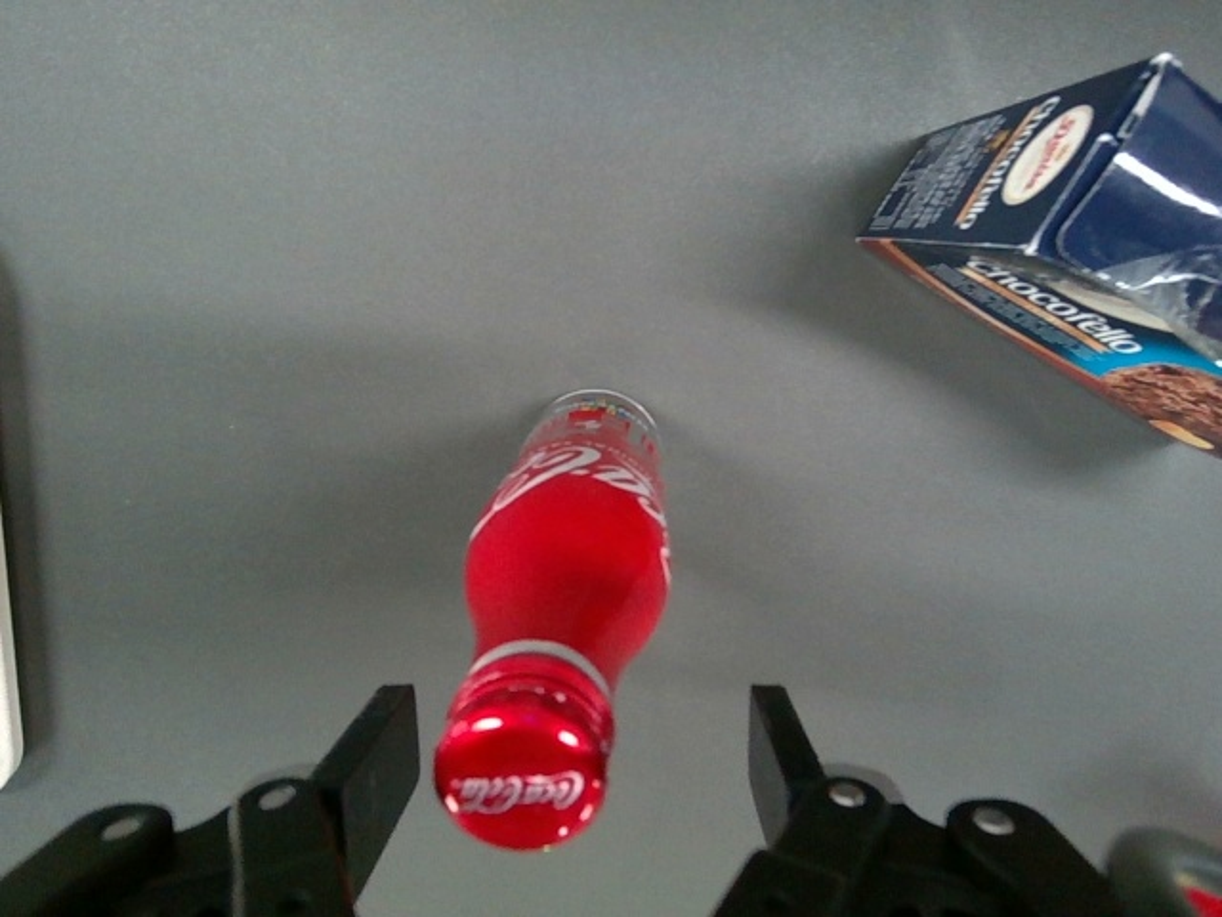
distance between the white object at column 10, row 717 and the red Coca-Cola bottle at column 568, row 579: 31.8cm.
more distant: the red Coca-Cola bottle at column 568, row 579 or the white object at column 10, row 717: The white object.
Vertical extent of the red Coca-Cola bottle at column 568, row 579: 18.5cm.
